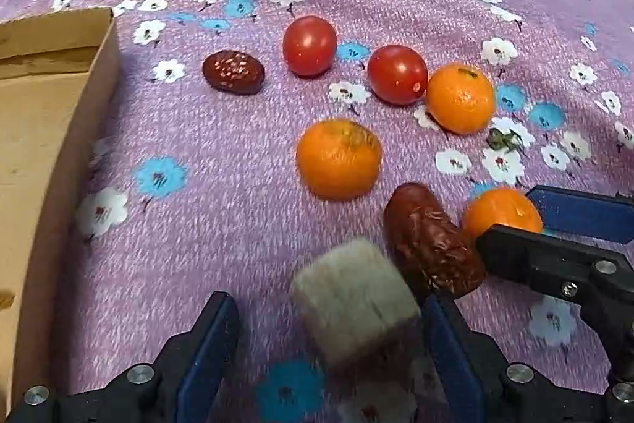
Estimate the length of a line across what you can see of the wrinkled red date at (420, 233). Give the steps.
Physical size ≈ 4.5 cm
Edges: (394, 190), (460, 297)
Apparent size = √((460 − 394)² + (297 − 190)²) = 126 px
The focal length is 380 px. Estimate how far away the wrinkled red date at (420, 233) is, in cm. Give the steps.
Distance from the camera = focal length × physical size / apparent size = 380 × 4.5 / 126 = 13.6 cm
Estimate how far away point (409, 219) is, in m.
0.130
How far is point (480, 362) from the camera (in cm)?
8.0
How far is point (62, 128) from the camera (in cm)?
15.6
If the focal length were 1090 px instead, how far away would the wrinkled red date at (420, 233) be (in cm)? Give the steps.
Distance from the camera = focal length × physical size / apparent size = 1090 × 4.5 / 126 = 38.9 cm
